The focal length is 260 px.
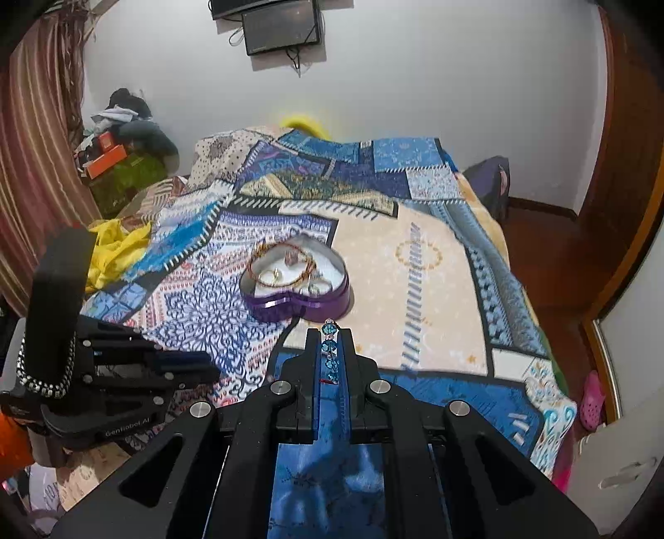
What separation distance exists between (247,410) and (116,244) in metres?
0.77

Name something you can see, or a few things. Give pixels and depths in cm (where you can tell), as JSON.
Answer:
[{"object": "curtain", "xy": [37, 137]}, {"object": "yellow cloth", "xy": [116, 249]}, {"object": "twisted gold-red bangle", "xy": [286, 265]}, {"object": "purple heart-shaped tin", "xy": [303, 309], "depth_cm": 22.2}, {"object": "wooden floor", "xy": [535, 249], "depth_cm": 110.8}]

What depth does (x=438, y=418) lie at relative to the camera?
66mm

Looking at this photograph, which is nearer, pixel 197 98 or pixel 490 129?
pixel 490 129

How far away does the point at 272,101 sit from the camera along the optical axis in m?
1.20

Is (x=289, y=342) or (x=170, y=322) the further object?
(x=170, y=322)

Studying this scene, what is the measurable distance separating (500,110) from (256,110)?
4.701 feet

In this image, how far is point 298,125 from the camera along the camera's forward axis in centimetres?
130.0

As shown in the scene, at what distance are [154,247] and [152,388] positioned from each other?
26.1cm

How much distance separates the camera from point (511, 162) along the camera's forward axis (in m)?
1.18

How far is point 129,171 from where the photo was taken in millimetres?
1186

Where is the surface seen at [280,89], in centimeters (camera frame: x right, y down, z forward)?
(-24.2, -103.6, 114.6)

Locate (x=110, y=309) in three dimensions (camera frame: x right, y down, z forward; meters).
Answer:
(-0.235, 0.039, 0.209)

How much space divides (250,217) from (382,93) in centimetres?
123.1

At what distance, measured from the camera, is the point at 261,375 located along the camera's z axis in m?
0.19

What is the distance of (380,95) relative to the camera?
1.10m

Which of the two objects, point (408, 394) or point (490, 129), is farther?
point (490, 129)

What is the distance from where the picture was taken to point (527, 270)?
100.8 centimetres
